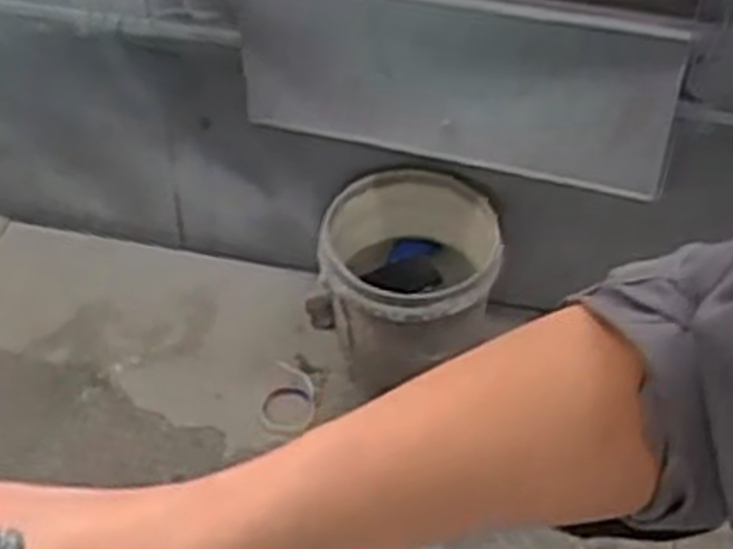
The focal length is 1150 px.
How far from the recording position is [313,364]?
2.005 metres

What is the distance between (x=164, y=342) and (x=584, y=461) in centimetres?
168.4

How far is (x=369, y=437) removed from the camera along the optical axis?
423mm

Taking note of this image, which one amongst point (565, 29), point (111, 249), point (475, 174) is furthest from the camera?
point (111, 249)

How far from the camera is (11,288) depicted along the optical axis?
6.583 feet

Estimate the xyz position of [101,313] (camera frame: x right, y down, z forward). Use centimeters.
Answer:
(-46.6, 6.9, 204.4)

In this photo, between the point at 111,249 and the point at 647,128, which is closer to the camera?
the point at 647,128

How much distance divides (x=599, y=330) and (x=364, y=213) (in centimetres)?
142.3

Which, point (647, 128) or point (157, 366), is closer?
point (647, 128)

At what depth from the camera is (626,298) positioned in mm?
453

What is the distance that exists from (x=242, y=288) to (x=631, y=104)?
0.784 metres

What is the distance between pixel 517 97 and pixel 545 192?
220 millimetres

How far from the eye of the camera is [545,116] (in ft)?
5.565

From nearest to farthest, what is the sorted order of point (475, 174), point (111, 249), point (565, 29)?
point (565, 29), point (475, 174), point (111, 249)

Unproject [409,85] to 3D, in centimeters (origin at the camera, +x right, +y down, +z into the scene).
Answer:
(6.3, -27.8, 169.3)

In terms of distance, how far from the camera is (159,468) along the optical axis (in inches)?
72.96

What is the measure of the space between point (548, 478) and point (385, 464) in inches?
2.67

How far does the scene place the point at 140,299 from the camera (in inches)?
81.40

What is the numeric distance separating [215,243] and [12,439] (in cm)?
52.1

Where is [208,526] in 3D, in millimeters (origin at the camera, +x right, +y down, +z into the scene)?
(-53, 84, 387)

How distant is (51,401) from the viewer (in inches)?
76.40

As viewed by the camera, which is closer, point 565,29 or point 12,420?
point 565,29

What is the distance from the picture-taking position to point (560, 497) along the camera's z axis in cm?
45.0
